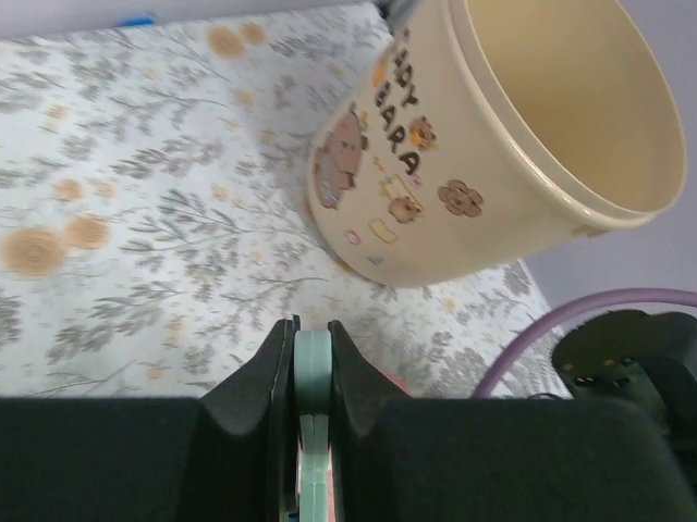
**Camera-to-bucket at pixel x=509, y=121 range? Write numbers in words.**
two hundred seventy-three millimetres

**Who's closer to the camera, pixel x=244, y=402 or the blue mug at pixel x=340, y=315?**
no blue mug in view

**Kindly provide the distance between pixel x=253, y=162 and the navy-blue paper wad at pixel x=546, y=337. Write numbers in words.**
no navy-blue paper wad in this image

